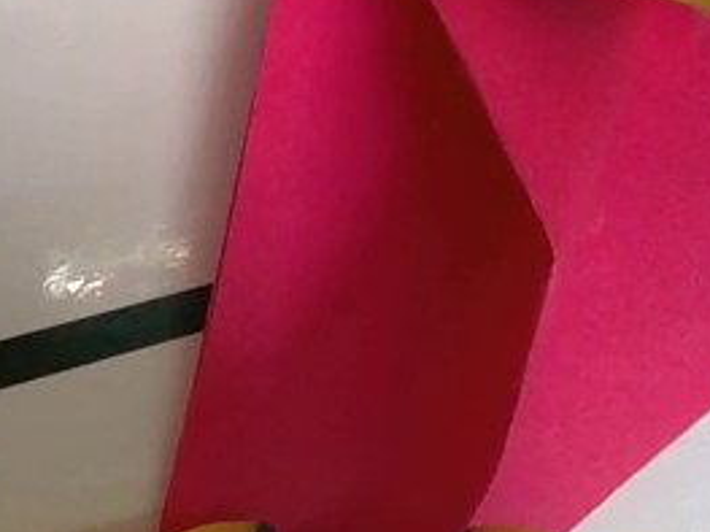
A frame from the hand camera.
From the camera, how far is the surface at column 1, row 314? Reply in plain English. I'd estimate 3.6 inches.
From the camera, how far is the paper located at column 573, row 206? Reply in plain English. I'd estimate 4.3 inches.
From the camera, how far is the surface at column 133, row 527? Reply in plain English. I'd estimate 3.8 inches.
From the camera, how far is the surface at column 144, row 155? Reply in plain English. I'd estimate 3.8 inches.
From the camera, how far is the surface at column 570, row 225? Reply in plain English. I'd estimate 4.3 inches.
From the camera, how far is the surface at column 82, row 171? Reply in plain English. I'd estimate 3.7 inches.
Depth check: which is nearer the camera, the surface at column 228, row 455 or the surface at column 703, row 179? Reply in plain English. It's the surface at column 228, row 455.
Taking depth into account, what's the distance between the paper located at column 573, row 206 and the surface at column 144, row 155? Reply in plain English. Around 1.7 inches.
